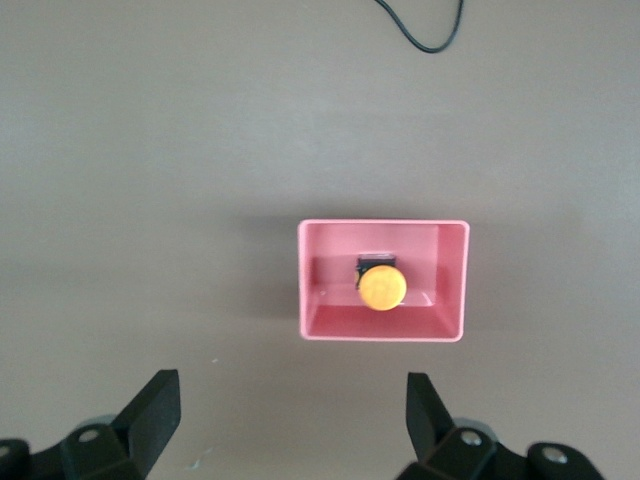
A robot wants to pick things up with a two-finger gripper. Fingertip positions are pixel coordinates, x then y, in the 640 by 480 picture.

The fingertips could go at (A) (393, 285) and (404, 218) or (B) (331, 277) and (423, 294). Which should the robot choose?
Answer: B

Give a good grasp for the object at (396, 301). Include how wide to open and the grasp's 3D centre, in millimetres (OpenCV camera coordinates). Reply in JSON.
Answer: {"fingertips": [[348, 290], [411, 269]], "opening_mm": 60, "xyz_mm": [52, 35, 352]}

